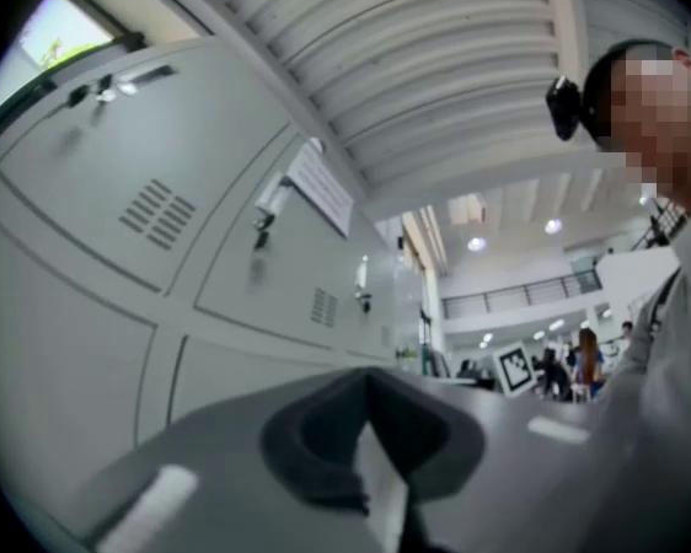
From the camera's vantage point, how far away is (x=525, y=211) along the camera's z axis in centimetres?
354.2

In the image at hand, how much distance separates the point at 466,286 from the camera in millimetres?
5767

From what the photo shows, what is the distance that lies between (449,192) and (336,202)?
1.294 metres

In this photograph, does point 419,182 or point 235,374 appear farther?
point 419,182

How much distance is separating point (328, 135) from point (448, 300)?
21.376 ft

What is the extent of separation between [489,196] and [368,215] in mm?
4066

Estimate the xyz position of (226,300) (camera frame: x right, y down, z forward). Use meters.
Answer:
(-0.142, 0.028, 0.204)

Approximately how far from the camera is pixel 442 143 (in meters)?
1.177

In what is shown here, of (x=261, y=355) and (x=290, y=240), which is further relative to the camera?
(x=290, y=240)

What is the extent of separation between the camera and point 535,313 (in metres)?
4.096

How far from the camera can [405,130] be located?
116.1 centimetres

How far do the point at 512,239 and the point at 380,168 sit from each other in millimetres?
5732

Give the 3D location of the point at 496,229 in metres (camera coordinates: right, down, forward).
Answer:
(4.393, -1.420, 4.361)

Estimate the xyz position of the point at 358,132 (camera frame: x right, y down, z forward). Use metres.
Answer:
(0.079, -1.123, 1.226)

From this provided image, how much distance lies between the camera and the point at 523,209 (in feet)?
11.541

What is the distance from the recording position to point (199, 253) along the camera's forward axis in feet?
0.610

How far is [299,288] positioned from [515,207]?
5.843 meters

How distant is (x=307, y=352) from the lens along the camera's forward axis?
0.953 feet

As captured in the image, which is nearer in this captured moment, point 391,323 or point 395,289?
point 391,323

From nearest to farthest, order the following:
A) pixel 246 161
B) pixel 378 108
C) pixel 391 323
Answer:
pixel 246 161
pixel 391 323
pixel 378 108

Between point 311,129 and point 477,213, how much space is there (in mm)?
4932

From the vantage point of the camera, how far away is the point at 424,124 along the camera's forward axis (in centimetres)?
108.5

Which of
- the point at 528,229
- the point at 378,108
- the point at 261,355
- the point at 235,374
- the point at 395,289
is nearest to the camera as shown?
the point at 235,374
